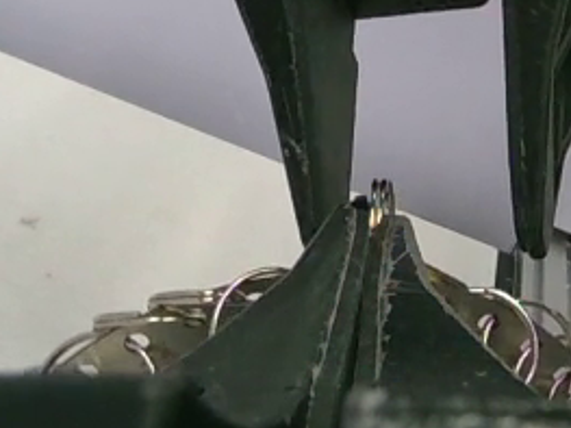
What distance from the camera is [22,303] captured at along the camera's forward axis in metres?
0.524

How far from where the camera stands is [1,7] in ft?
2.562

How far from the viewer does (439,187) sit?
75.4 centimetres

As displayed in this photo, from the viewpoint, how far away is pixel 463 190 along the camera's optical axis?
2.456ft

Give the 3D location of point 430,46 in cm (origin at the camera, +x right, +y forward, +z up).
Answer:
(12.0, 69.0, 13.8)

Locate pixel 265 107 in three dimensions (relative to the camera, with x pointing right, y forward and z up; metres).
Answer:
(-0.016, 0.760, 0.095)

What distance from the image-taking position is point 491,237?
764 millimetres

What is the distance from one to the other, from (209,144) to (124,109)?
0.075m

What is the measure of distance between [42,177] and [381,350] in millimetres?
563

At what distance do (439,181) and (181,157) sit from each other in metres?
0.227

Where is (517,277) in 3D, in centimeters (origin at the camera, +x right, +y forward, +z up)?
(19.3, 69.9, -5.2)

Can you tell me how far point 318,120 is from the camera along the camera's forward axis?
0.612 feet

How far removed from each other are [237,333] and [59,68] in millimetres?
743

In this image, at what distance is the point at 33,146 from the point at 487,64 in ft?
1.169

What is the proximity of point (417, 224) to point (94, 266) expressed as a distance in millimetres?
269

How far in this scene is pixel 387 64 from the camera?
70.8 centimetres

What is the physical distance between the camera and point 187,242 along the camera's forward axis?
60.8 centimetres

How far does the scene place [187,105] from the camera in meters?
0.779
